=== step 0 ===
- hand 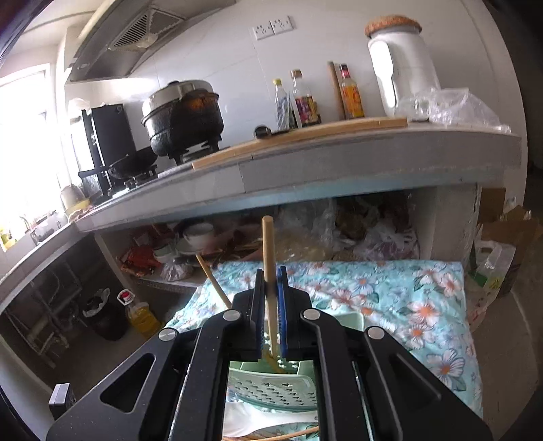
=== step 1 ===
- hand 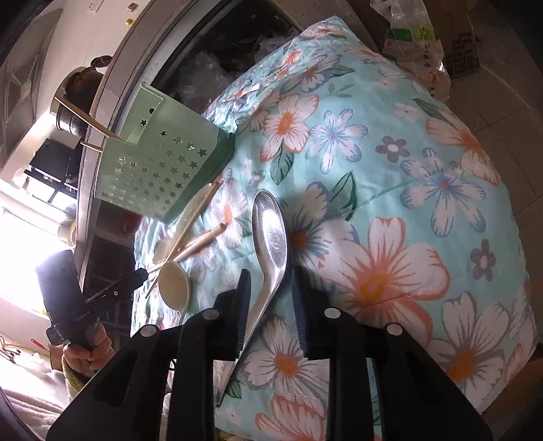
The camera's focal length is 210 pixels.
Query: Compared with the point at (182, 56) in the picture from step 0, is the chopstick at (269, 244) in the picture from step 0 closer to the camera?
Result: yes
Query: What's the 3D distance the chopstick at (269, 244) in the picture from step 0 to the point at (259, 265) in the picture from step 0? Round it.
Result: 46 cm
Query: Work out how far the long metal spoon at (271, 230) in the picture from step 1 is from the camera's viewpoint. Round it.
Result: 14 cm
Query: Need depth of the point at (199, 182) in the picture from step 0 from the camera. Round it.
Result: 41 cm
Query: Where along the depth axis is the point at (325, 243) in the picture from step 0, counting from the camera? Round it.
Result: 59 cm
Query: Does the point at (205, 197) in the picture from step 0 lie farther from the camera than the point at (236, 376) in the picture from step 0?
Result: yes
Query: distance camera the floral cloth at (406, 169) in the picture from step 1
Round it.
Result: 9 cm
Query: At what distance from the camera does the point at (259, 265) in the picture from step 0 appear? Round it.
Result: 56 cm
